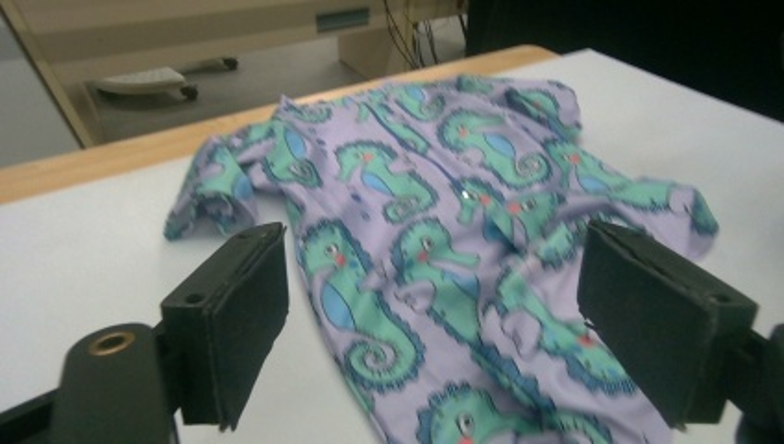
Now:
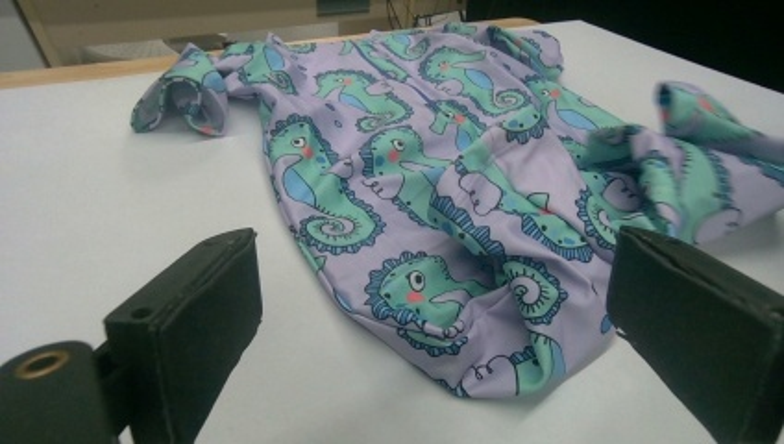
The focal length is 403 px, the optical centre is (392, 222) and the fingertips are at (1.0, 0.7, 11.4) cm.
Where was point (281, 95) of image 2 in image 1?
[308, 193]
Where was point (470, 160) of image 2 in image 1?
[510, 297]
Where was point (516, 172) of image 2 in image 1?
[553, 298]
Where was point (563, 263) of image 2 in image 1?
[614, 418]
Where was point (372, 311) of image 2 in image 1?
out of view
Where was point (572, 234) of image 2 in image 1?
[615, 368]
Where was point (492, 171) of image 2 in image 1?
[531, 301]
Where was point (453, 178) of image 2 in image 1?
[495, 321]
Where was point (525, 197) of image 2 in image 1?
[564, 324]
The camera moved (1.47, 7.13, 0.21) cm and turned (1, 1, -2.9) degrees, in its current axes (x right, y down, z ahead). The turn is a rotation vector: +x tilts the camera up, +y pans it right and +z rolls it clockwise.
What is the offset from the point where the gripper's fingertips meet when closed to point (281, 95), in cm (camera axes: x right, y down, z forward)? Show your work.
Match in image 1: (308, 193)
Lens distortion: small
Corrected for the turn = (308, 193) rotated by (-1, -1, 2.9) degrees = (302, 196)
Parallax in y = 196 − 95 = 101 px
Pixels from centre = 196 − 222 = -26 px
Depth = (focal length × move down − pixels from centre × move ahead) / parallax = (403 × 7.13 − (-26) × 0.21) / 101 = (2873.39 − (-5.46)) / 101 = 2878.85 / 101 = 28.5 cm
Right of the camera = (x − centre x) × depth / focal length = (281 − 392) × 28.5 / 403 = -7.8 cm
Down from the camera = (y − centre y) × depth / focal length = (95 − 222) × 28.5 / 403 = -9.0 cm
Offset = (right, down, depth) − fingertips = (-7.8, -9.0, 28.5) − (1.0, 0.7, 11.4) = (-8.8, -9.7, 17.1) cm
Would closing now pinch that exact spot? no
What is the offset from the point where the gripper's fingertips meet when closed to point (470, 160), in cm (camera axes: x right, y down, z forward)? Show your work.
Match in image 1: (510, 297)
Lens distortion: small
Corrected for the turn = (510, 297) rotated by (-1, -1, 2.9) degrees = (499, 310)
Parallax in y = 310 − 160 = 150 px
Pixels from centre = 310 − 222 = 88 px
Depth = (focal length × move down − pixels from centre × move ahead) / parallax = (403 × 7.13 − 88 × 0.21) / 150 = (2873.39 − 18.48) / 150 = 2854.91 / 150 = 19.0 cm
Right of the camera = (x − centre x) × depth / focal length = (470 − 392) × 19.0 / 403 = 3.7 cm
Down from the camera = (y − centre y) × depth / focal length = (160 − 222) × 19.0 / 403 = -2.9 cm
Offset = (right, down, depth) − fingertips = (3.7, -2.9, 19.0) − (1.0, 0.7, 11.4) = (2.7, -3.6, 7.6) cm
Would closing now pinch that exact spot? no
